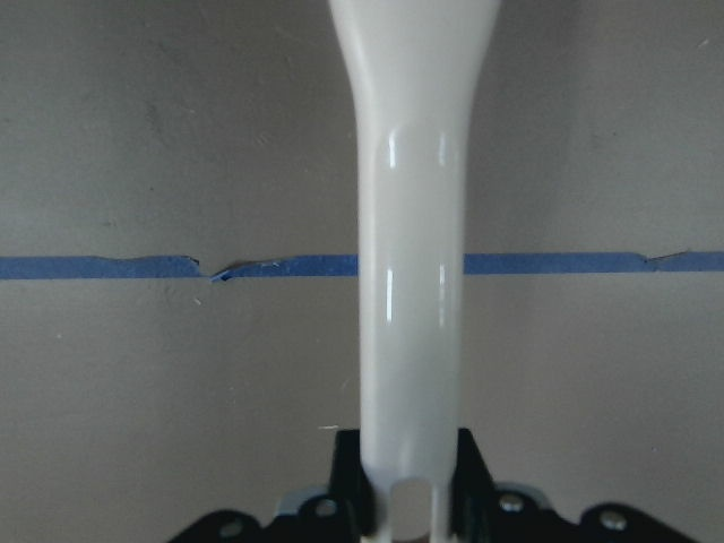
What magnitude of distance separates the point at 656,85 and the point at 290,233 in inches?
5.93

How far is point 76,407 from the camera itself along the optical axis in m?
0.241

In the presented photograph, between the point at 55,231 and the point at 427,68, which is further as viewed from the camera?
the point at 55,231

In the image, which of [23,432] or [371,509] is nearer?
[371,509]

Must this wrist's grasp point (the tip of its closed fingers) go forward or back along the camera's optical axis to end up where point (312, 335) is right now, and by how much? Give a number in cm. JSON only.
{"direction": "forward", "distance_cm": 7.4}

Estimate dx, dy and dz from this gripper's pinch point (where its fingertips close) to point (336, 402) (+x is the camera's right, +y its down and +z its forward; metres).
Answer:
(-0.026, 0.005, 0.093)

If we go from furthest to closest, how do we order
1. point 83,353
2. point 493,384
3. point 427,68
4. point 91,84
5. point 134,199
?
point 493,384, point 83,353, point 134,199, point 91,84, point 427,68

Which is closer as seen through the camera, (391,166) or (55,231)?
(391,166)

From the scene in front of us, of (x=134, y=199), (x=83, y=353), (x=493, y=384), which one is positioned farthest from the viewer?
(x=493, y=384)

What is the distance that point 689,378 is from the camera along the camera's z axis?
26.7 centimetres

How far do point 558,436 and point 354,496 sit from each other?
0.625ft

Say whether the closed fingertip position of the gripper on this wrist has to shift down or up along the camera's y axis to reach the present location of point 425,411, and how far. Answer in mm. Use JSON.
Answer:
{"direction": "up", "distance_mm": 25}

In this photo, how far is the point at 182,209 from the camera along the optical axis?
0.662 feet

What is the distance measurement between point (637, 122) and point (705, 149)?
0.034m

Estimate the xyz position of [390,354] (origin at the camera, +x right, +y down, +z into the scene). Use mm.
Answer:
(5, 21, 127)

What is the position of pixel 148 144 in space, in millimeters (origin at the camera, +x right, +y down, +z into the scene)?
(-80, -45, 189)

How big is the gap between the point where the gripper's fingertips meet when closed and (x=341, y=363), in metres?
0.088

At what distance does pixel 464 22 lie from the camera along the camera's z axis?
11.6 centimetres

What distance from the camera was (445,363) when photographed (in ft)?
0.422

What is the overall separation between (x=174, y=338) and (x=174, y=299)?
2.0 centimetres

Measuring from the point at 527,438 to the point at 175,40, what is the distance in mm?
244

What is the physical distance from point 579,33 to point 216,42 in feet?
0.414

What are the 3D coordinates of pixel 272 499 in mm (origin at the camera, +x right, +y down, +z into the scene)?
(-52, 124, 280)

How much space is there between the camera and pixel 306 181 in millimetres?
201

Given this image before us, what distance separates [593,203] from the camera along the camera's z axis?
0.216 meters

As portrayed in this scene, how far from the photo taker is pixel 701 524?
0.325m

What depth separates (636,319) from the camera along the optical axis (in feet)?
0.809
